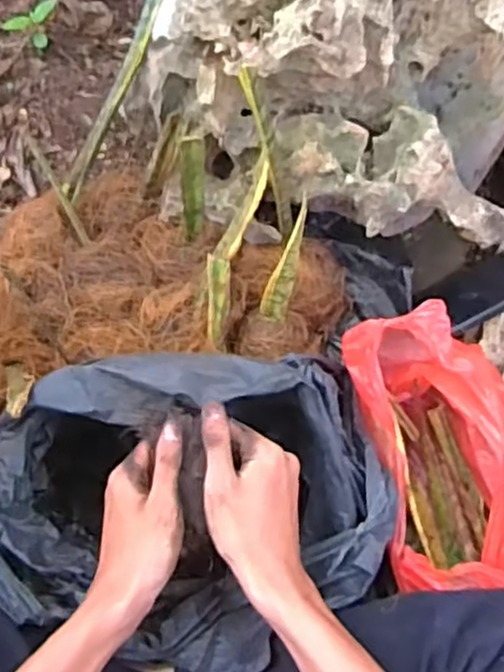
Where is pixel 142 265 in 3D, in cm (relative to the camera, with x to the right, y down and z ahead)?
(-11.0, -7.1, 70.0)

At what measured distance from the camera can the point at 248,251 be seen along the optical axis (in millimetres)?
689

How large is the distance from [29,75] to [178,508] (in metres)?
0.59

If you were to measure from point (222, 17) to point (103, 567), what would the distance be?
435mm

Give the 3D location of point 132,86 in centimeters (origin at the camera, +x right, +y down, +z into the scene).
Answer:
(-12.0, -25.0, 69.5)

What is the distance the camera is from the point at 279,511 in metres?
0.51

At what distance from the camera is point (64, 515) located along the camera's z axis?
0.65 m

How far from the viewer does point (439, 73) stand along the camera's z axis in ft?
2.25

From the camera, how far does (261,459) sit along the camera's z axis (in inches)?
20.27

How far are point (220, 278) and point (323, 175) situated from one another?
0.13 meters

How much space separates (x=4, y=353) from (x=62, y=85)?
1.261 ft

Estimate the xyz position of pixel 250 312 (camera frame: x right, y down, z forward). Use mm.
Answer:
(-3, -23, 674)

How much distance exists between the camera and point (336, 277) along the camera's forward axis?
27.35 inches

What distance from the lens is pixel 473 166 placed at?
787 millimetres

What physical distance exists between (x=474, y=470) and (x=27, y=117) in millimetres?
627

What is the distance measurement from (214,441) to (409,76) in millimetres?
360

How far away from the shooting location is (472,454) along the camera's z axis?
2.171 ft

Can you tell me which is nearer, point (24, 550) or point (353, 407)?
point (24, 550)

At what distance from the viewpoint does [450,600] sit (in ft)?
1.75
